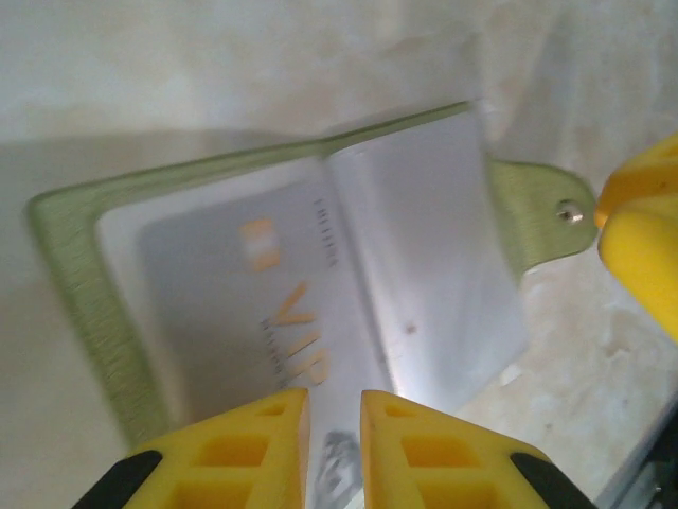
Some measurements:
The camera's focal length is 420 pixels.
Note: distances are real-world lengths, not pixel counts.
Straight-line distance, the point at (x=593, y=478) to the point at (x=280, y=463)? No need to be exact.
My estimate is 24 centimetres.
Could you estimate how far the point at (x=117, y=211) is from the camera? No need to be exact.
The depth is 10 centimetres.
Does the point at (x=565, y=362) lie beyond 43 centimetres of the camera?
No.
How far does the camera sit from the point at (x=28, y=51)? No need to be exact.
That's 9 centimetres.
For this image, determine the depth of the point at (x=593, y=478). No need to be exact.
It's about 22 centimetres away.
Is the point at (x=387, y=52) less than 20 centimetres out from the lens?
Yes.
